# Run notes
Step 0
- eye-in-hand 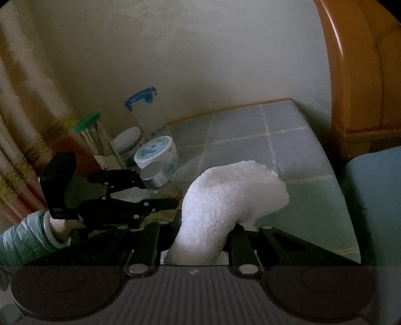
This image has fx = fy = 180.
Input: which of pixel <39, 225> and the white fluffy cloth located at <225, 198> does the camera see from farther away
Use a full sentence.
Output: Given pixel <39, 225> and the white fluffy cloth located at <225, 198>, the farther one from the lens is pixel <39, 225>.
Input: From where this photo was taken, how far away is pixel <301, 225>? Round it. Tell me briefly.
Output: The camera is separated from pixel <301, 225> by 21 cm.
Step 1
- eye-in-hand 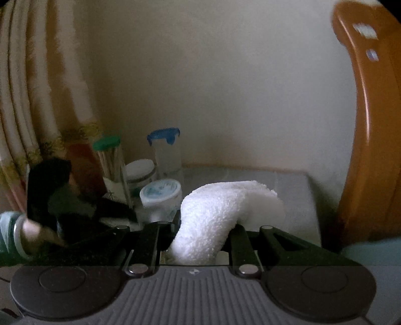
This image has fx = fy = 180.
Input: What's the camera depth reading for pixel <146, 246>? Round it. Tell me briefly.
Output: Along the camera's viewing axis, pixel <146, 246> is 7 cm out.
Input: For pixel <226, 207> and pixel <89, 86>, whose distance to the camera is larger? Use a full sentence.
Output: Ranking pixel <226, 207> and pixel <89, 86> by depth, the farther comes out as pixel <89, 86>.
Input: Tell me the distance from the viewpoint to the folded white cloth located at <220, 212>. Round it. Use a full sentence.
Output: Along the camera's viewing axis, the folded white cloth located at <220, 212> is 10 cm out.
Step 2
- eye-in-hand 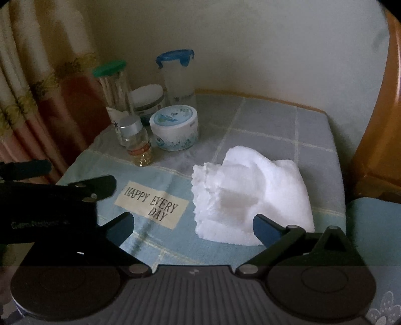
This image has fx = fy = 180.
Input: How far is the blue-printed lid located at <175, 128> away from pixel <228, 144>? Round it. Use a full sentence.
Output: The estimated distance from pixel <228, 144> to the blue-printed lid located at <175, 128> is 11 cm.
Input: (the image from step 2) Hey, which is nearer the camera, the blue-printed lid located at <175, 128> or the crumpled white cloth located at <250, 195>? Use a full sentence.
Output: Comparing the blue-printed lid located at <175, 128> with the crumpled white cloth located at <250, 195>, the nearer to the camera is the crumpled white cloth.
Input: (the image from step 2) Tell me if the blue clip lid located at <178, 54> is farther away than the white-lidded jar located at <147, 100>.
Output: no
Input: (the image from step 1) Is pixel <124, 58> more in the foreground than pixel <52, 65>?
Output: no
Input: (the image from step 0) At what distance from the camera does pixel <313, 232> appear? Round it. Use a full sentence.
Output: The distance from the camera to pixel <313, 232> comes out to 19 cm.
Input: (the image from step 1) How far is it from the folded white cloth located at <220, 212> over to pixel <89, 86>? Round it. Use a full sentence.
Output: Pixel <89, 86> lies at a distance from the folded white cloth located at <220, 212> of about 66 cm.
